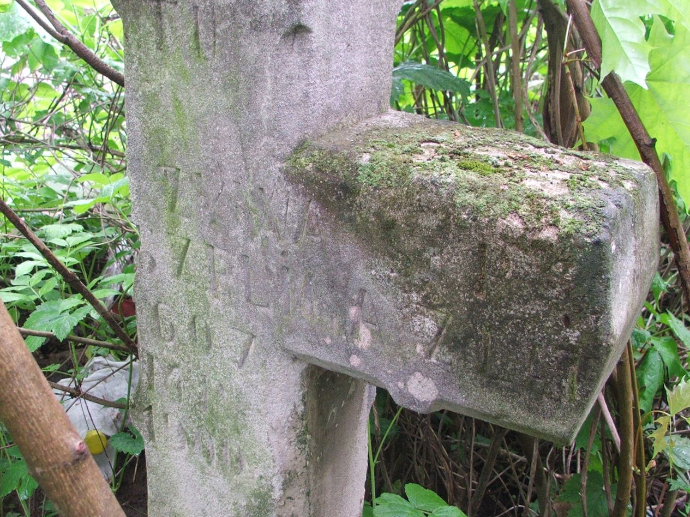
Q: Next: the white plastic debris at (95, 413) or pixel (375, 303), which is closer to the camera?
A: pixel (375, 303)
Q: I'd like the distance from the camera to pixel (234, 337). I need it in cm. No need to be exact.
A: 119 cm
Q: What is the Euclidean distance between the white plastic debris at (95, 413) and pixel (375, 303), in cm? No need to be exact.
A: 91 cm
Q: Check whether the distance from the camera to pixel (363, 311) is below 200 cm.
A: yes
